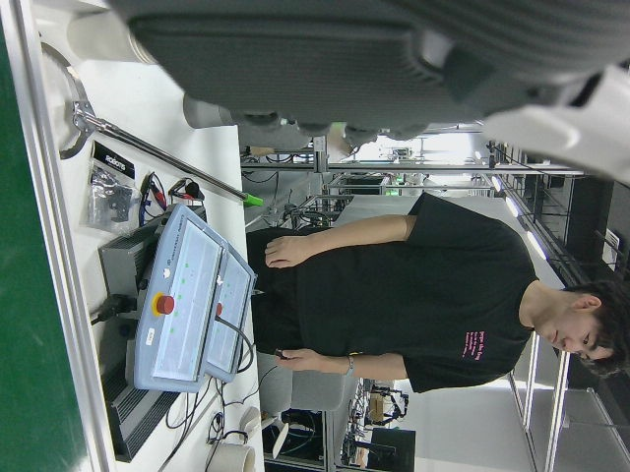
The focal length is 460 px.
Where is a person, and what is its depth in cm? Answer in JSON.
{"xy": [413, 296], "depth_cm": 117.6}
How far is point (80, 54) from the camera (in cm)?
66.8
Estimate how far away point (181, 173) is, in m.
0.943
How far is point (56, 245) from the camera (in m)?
0.276
